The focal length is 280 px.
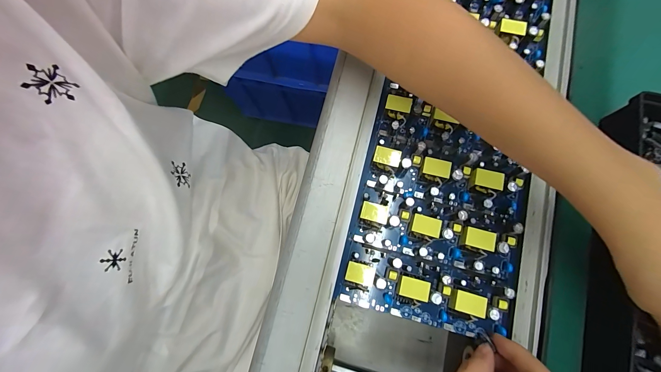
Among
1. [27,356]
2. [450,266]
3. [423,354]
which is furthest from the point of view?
[423,354]

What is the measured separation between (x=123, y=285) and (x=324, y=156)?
0.18 metres

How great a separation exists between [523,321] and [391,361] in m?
0.15

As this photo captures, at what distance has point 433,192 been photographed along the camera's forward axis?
23.0 cm

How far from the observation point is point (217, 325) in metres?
0.34

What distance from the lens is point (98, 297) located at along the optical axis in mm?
197

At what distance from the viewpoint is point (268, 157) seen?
1.366 feet

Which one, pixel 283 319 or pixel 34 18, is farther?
pixel 283 319

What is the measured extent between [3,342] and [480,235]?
0.30 m

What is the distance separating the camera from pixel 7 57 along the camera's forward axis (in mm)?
138

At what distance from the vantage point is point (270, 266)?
0.36m

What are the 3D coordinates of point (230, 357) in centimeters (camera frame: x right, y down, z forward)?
(-12.0, 20.7, 34.3)

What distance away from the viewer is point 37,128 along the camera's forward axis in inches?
6.08

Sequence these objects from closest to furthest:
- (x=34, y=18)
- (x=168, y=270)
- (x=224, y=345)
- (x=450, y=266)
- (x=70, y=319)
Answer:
(x=34, y=18), (x=70, y=319), (x=450, y=266), (x=168, y=270), (x=224, y=345)

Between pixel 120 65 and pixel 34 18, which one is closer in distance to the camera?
pixel 34 18

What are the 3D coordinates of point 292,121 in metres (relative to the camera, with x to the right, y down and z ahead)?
(-0.140, -0.237, 1.048)

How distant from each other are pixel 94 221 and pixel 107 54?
112mm

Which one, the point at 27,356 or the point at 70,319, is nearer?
the point at 27,356

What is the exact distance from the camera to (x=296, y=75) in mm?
747

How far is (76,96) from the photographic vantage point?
16.6 centimetres

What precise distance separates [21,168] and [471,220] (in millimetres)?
290

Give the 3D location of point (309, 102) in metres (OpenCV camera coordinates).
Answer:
(-0.063, -0.248, 0.845)

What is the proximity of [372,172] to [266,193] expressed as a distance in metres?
0.18
